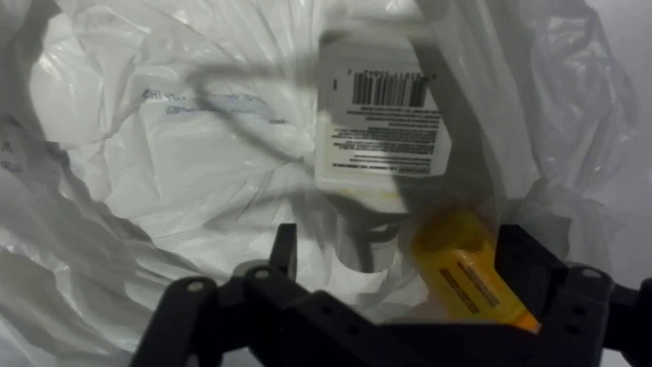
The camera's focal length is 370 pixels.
<question>Between the barcode label @ column 377, row 122 and point column 396, row 302, which is at greater depth?</question>
<answer>point column 396, row 302</answer>
<question>Which is farther out, point column 152, row 280 or point column 60, row 338?</question>
<answer>point column 152, row 280</answer>
<question>Need the farther of point column 41, row 70 and point column 408, row 51 from the camera.</question>
<answer>point column 41, row 70</answer>
<question>How far is point column 499, row 251 from where the picture was taken? A rough figure will do.</question>
<answer>16 centimeters</answer>
<question>How far off is point column 579, row 183 from whoever took this picture? A rough figure will do.</question>
<answer>17 centimeters</answer>
<question>What's the distance between the barcode label @ column 377, row 122 and point column 408, row 51? A rough figure will do.</question>
<answer>3 centimeters</answer>
